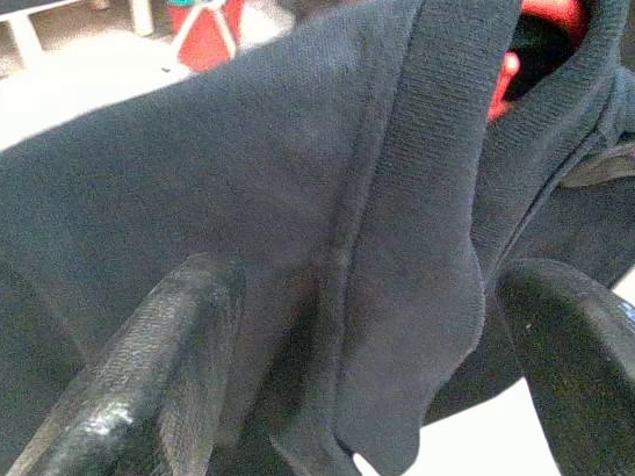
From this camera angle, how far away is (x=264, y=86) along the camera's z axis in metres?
0.114

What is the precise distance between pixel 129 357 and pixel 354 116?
73 mm

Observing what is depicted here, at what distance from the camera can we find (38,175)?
120mm

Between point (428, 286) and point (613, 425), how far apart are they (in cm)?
7.0

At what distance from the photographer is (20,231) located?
0.401ft

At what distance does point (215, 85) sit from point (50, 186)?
49 millimetres

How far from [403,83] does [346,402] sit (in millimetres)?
127

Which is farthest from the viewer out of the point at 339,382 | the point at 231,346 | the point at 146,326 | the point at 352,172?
the point at 339,382

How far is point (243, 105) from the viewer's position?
11.5 cm

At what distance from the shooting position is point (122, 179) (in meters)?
0.121

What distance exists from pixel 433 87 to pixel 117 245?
8.8 cm

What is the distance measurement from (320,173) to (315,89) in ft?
0.065

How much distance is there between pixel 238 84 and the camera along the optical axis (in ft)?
0.375

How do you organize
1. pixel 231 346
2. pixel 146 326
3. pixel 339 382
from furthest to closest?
1. pixel 339 382
2. pixel 231 346
3. pixel 146 326

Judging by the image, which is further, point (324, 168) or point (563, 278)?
point (324, 168)

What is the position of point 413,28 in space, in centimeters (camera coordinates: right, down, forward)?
(2.1, -4.6, 10.3)

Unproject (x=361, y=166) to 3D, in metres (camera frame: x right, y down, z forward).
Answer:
(0.011, -0.017, 0.113)

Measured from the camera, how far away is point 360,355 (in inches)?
6.32

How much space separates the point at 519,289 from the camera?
93 mm

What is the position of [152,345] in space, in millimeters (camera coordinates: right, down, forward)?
(-23, 15, 65)

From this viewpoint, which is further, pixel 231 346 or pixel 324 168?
pixel 324 168

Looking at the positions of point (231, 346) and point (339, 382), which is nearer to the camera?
point (231, 346)

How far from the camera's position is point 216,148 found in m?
0.117
